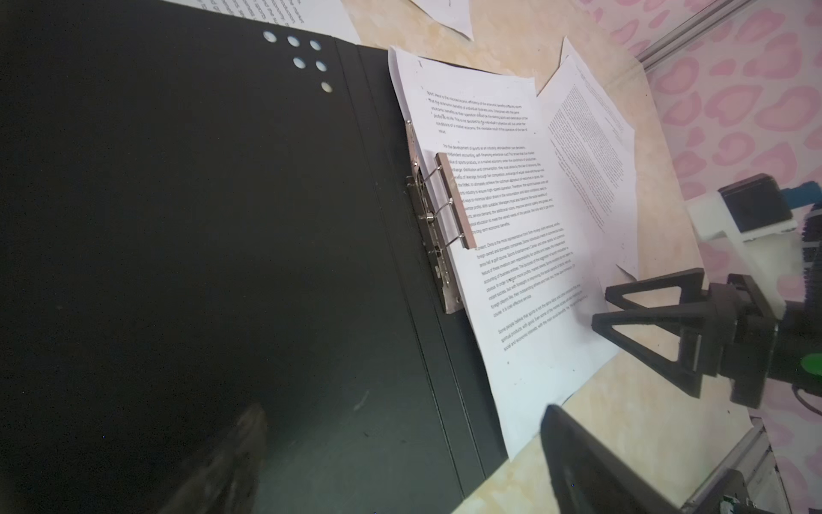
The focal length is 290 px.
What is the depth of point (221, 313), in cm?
13.7
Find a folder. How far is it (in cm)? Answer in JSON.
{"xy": [224, 268], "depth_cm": 14.1}
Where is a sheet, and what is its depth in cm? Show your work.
Pixel: (589, 131)
Edges: (563, 58), (638, 265)
Size in the image = √((638 - 563)² + (265 - 58)²) = 220 px
Physical size ≈ 29.7 cm
Depth = focal length × physical size / size in the image = 290 × 29.7 / 220 = 39.1 cm
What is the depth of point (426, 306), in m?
0.198
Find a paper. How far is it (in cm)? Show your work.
Pixel: (529, 288)
Edges: (461, 68), (564, 401)
Size in the image = √((564 - 461)² + (401 - 68)²) = 349 px
Physical size ≈ 30.3 cm
Depth = focal length × physical size / size in the image = 290 × 30.3 / 349 = 25.2 cm
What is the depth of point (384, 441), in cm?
16.3
